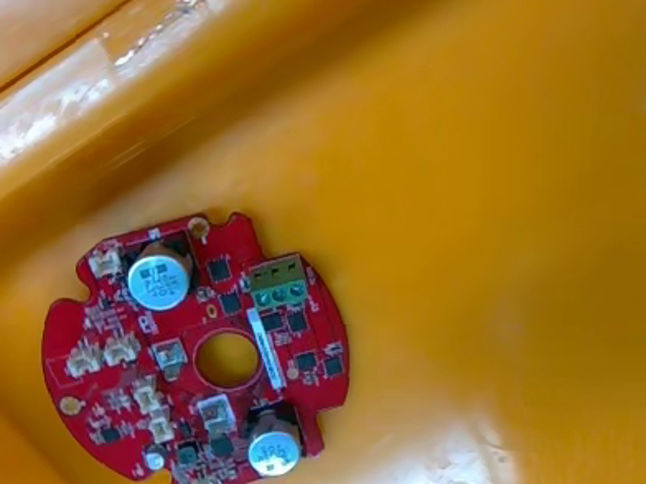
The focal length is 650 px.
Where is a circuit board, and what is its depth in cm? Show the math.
Pixel: (205, 358)
Edges: (59, 409), (333, 302)
Span in the image = sqrt((333 - 59)**2 + (409 - 302)**2) = 294 px
Actual span ~ 9.0 cm
Distance = focal length * actual span / span in the image = 650 * 9.0 / 294 = 19.9 cm
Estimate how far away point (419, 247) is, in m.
0.20
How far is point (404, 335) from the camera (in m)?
0.21
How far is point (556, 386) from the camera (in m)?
0.22
